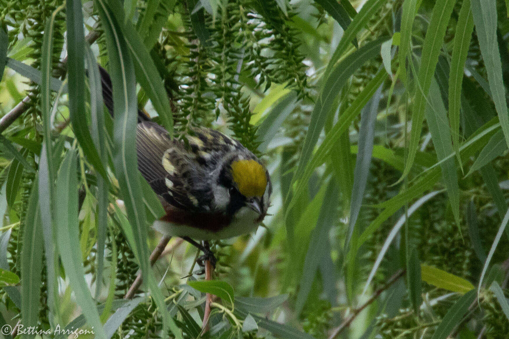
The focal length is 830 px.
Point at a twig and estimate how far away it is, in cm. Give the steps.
Location: (207, 297)
Opposite edges: (205, 332), (209, 259)
Span in the image = sqrt((209 - 205)^2 + (332 - 259)^2) = 73 px
Real span: about 2.8 cm
Distance from the camera = focal length * real span / span in the image = 830 * 2.8 / 73 = 31.8 cm
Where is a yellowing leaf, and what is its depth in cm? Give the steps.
Location: (444, 279)
Opposite edges: (420, 271), (472, 289)
Span in the image = sqrt((472 - 420)^2 + (289 - 271)^2) = 55 px
Real span: about 2.4 cm
Distance from the camera = focal length * real span / span in the image = 830 * 2.4 / 55 = 36.2 cm
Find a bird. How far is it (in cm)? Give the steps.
Location: (199, 179)
Opposite edges: (100, 72), (257, 225)
Span in the image = sqrt((257 - 100)^2 + (225 - 72)^2) = 219 px
Real span: about 10.8 cm
Distance from the camera = focal length * real span / span in the image = 830 * 10.8 / 219 = 40.9 cm
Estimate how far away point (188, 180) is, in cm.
41.1
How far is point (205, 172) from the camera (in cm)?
41.5
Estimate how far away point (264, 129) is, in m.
0.383
